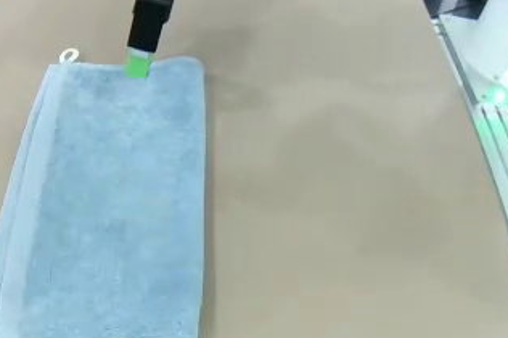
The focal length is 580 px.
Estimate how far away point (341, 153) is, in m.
0.56
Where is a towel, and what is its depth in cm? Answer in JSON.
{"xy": [94, 267], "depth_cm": 47.6}
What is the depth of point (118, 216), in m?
0.50
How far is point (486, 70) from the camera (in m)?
0.83
